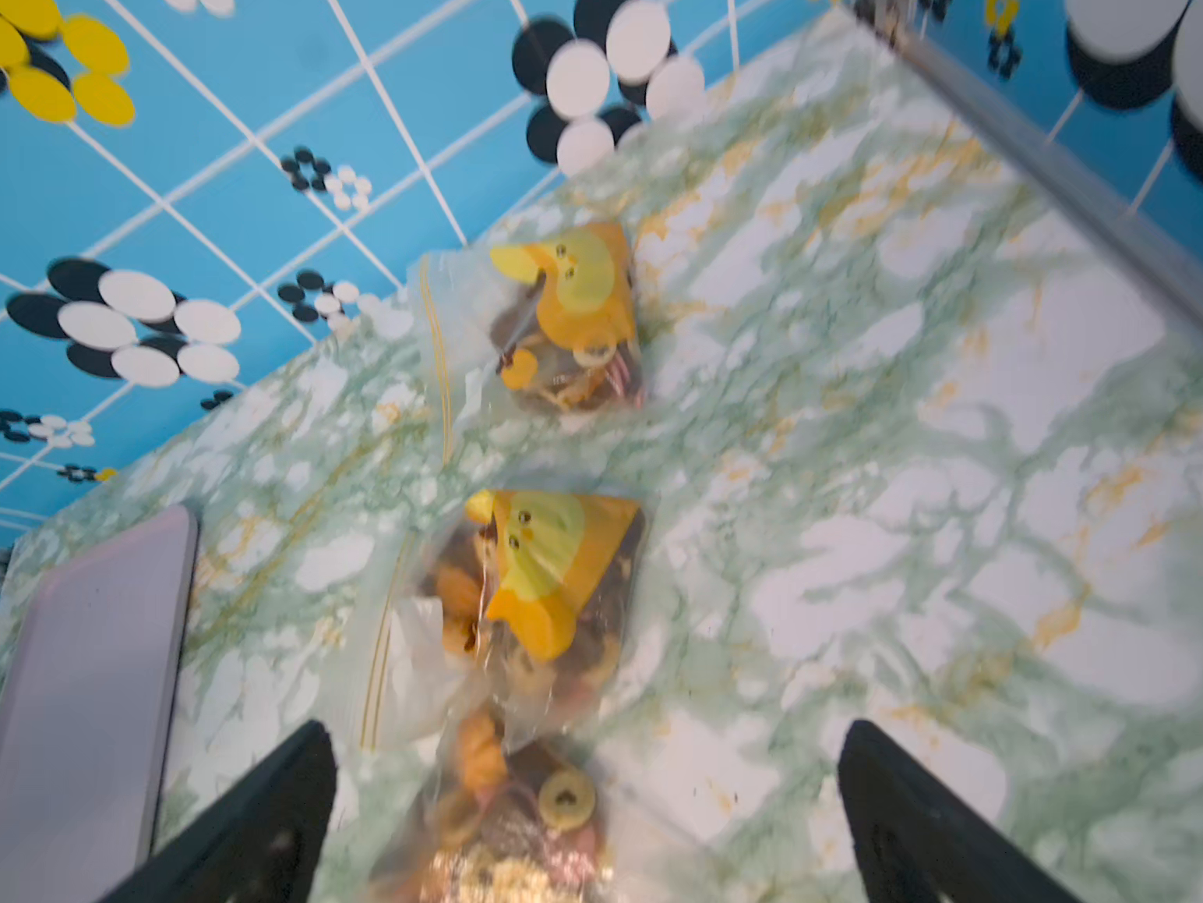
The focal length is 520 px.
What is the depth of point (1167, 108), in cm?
28.5
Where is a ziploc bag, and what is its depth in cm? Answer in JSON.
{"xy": [524, 313], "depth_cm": 37.3}
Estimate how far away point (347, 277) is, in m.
0.539
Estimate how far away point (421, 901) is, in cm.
29.6
